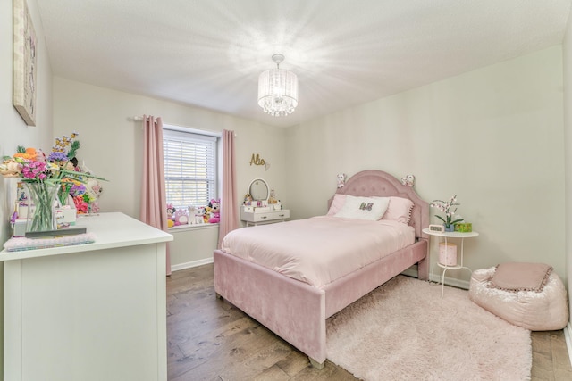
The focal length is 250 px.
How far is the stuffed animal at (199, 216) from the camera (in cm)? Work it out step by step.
Edges: (199, 207), (200, 224)
Actual span ≈ 27.7 cm
Span in pixels = √((200 − 199)² + (224 − 207)²) = 17 px
Distance = focal length × actual span / span in pixels = 250 × 27.7 / 17 = 407.4 cm
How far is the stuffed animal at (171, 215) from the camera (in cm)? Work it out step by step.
Edges: (170, 203), (171, 227)
Actual span ≈ 35.7 cm
Span in pixels = √((171 − 170)² + (227 − 203)²) = 24 px
Distance = focal length × actual span / span in pixels = 250 × 35.7 / 24 = 371.9 cm
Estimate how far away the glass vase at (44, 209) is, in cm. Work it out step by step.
Edges: (42, 181), (42, 231)
Actual span ≈ 20.8 cm
Span in pixels = 231 − 181 = 50 px
Distance = focal length × actual span / span in pixels = 250 × 20.8 / 50 = 104.0 cm
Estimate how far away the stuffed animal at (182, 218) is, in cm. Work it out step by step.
Edges: (181, 208), (181, 225)
Actual span ≈ 24.7 cm
Span in pixels = 225 − 208 = 17 px
Distance = focal length × actual span / span in pixels = 250 × 24.7 / 17 = 363.2 cm
